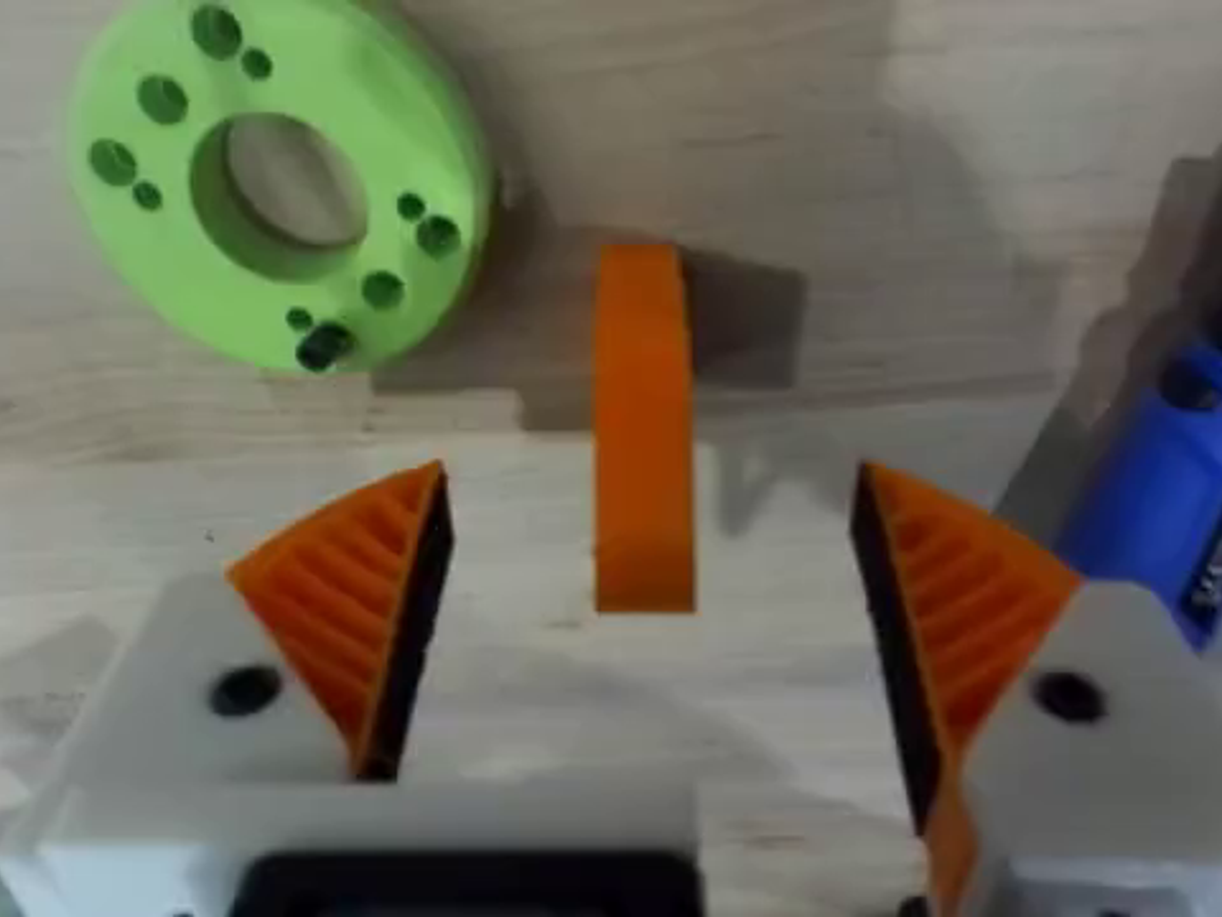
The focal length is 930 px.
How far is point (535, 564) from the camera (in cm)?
28.7
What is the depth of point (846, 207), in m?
0.22
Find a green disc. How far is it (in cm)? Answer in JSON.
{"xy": [301, 306], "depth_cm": 21.6}
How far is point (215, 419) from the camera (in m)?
0.26
